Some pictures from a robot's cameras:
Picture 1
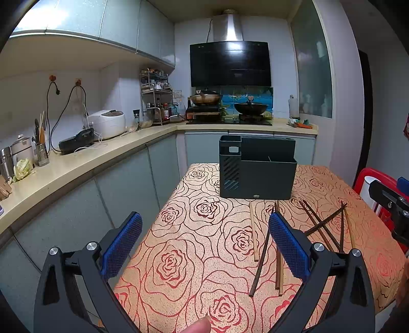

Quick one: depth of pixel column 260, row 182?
0.399 meters
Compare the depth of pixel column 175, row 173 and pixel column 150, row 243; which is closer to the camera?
pixel column 150, row 243
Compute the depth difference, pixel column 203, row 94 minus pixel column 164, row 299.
1.121 meters
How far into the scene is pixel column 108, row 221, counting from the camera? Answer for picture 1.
0.590 meters
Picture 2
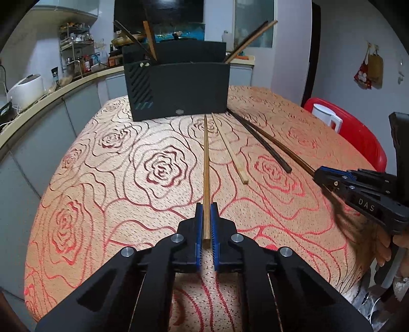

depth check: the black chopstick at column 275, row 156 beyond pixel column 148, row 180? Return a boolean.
true
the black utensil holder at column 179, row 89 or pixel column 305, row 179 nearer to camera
pixel column 305, row 179
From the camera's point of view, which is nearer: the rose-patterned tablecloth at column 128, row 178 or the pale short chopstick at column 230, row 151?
the rose-patterned tablecloth
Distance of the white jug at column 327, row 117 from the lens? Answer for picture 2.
0.551 meters
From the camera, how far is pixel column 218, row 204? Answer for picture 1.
0.410 meters
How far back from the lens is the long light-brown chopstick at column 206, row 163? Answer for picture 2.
0.197 meters
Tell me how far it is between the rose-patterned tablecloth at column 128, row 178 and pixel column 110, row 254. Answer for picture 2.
0.096 meters
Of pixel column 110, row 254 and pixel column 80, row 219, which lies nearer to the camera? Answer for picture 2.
pixel column 110, row 254
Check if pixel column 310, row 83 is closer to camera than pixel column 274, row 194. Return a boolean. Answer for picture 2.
false
